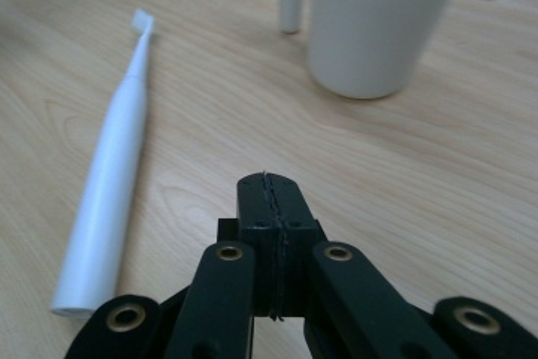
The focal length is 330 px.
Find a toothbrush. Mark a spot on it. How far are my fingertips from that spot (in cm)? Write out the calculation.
Where the fingertips would meet: at (262, 198), depth ≈ 11.2 cm
Toothbrush: at (109, 192), depth ≈ 16.6 cm
Forward = object depth - fingertip depth = 16.6 - 11.2 = 5.4 cm
Right of the fingertips ≈ -7.4 cm
Down from the fingertips ≈ 0.0 cm
Distance = sqrt(forward^2 + right^2 + down^2) = sqrt(5.4^2 + (-7.4)^2 + 0.0^2) = 9.2 cm
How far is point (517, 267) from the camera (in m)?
0.144
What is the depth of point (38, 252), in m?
0.170
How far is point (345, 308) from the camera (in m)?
0.055
